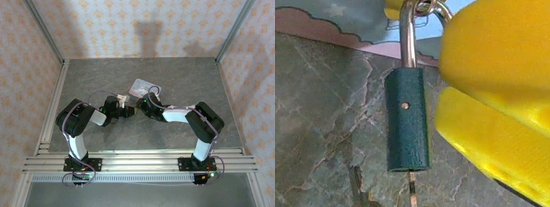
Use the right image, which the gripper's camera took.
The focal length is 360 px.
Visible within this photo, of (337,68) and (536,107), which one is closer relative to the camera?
(536,107)

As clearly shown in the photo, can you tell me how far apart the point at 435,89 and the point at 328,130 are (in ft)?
0.20

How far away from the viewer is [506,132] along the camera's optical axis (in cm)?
11.5

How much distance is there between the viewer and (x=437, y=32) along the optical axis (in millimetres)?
133

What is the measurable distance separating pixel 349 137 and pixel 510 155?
0.173ft

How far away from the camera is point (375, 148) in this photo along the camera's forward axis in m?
0.13

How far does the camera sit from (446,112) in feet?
0.39

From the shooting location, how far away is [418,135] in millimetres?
93

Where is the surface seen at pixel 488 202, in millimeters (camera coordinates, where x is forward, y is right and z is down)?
(165, 34, 45)

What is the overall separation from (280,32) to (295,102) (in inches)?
0.91

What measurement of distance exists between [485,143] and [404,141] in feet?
0.11

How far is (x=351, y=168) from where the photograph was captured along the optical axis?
11.9 centimetres

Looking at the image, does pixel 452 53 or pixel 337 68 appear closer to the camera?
pixel 452 53

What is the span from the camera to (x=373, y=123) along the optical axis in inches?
5.15

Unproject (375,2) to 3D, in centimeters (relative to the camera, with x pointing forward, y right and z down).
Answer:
(10.9, -1.1, -3.0)

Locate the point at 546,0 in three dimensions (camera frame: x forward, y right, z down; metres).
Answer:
(0.061, 0.023, -0.017)

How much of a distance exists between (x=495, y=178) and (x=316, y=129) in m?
0.06

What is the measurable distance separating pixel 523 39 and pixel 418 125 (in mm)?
40

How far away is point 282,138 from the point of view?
10.5 cm

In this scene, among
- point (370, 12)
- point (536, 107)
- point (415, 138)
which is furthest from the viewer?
point (370, 12)

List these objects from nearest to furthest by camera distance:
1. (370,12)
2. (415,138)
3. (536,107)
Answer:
(536,107) → (415,138) → (370,12)

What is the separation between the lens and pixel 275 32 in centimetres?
11.4
